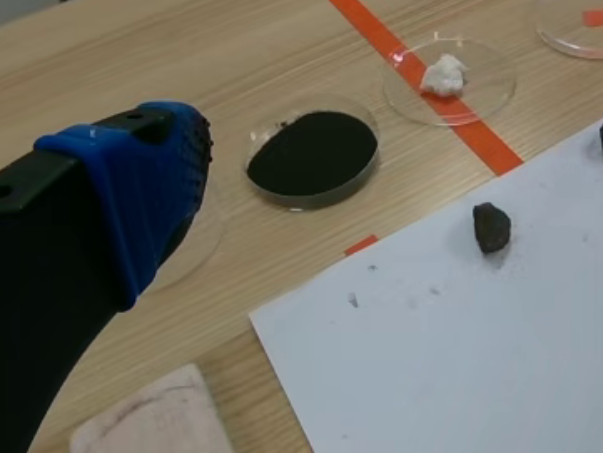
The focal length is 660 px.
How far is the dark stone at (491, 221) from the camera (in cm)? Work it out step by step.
Physical size ≈ 2.6 cm
Endpoints: (491, 204), (491, 253)
Size in the image = 253 − 204 = 49 px
Depth = focal length × physical size / size in the image = 660 × 2.6 / 49 = 35.0 cm
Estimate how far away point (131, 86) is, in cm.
49.2
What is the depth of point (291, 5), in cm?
54.7
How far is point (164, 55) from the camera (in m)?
0.51
